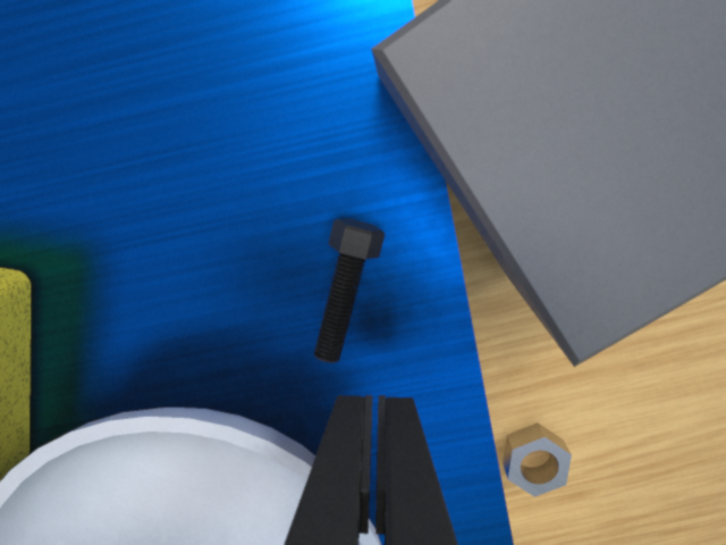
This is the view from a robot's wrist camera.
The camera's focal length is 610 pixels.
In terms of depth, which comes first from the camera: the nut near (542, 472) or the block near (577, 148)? the block
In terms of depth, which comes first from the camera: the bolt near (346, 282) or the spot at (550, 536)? the bolt near (346, 282)
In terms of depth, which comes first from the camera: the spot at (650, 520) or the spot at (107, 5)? the spot at (107, 5)
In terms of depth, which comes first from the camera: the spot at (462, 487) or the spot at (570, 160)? the spot at (570, 160)
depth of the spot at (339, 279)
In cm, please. 12.6cm
